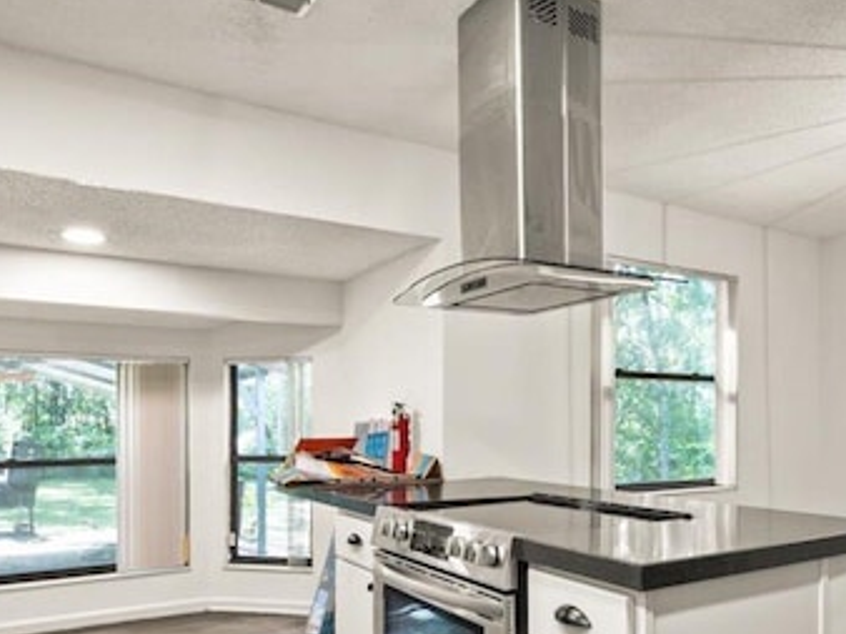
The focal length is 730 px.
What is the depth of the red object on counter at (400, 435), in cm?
375.4
